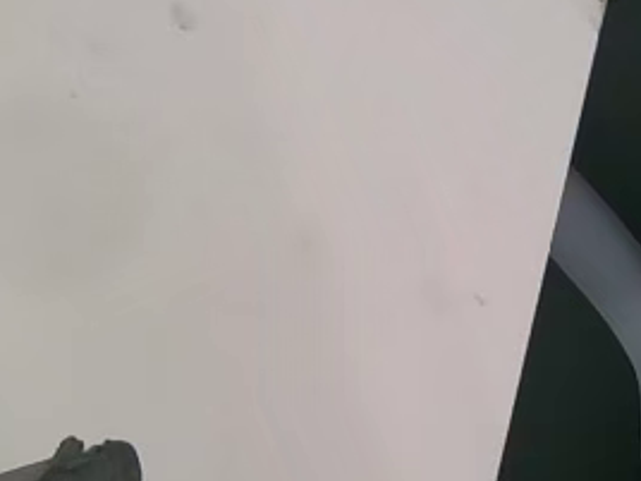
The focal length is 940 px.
camera depth of the spot at pixel (x=94, y=448) (millimetres):
96
the spot at pixel (x=359, y=419) to the spot at pixel (x=96, y=32) straight line (millimetres):
101
the spot at pixel (x=72, y=123) camera range (millimetres):
196
the spot at pixel (x=359, y=419) depth value (millimetres):
212
sensor-to-spot at pixel (x=147, y=230) distance (millimetres):
196
